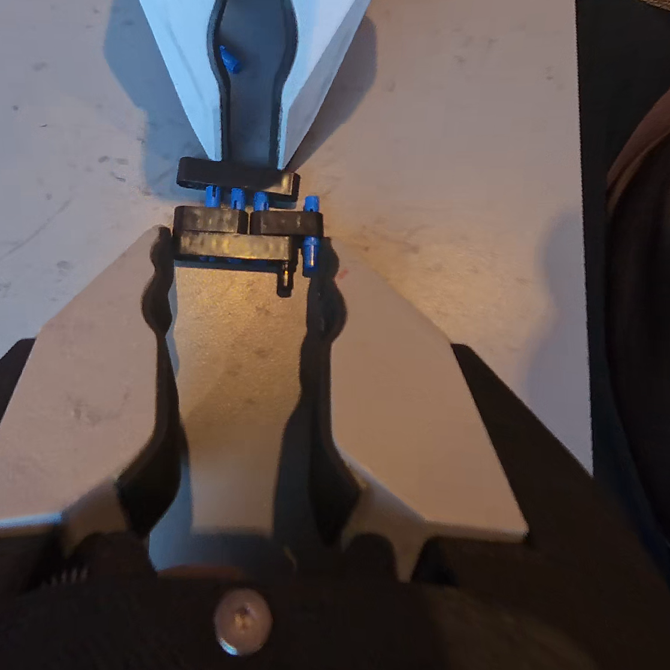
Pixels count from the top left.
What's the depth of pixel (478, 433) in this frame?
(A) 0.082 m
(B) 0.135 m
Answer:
A
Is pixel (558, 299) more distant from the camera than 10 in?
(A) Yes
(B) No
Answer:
B
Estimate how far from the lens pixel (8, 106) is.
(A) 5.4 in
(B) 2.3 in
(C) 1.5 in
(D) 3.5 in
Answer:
A
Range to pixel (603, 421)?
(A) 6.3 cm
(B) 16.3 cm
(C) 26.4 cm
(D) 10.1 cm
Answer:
C
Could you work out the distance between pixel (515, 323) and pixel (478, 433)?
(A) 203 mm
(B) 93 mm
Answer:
B
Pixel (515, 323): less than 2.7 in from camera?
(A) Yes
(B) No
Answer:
B
